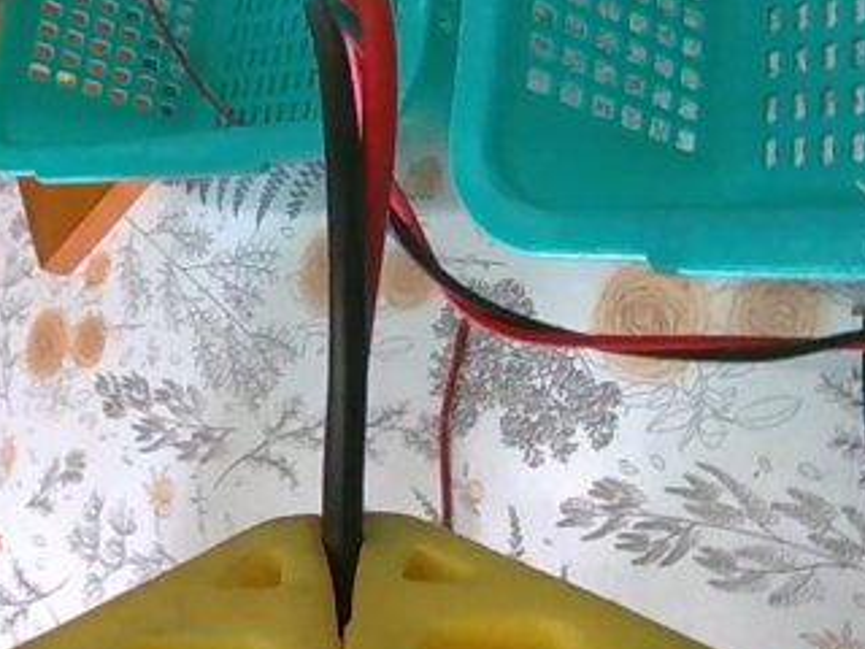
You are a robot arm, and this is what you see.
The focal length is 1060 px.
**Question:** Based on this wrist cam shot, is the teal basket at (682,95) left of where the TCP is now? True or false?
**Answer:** False.

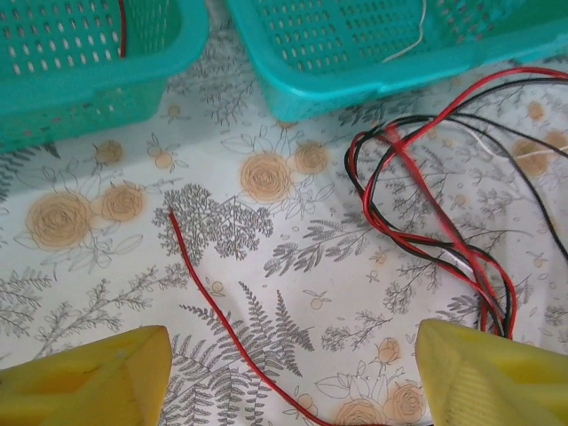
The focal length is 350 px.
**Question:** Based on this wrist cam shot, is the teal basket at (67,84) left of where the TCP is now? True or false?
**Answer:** True.

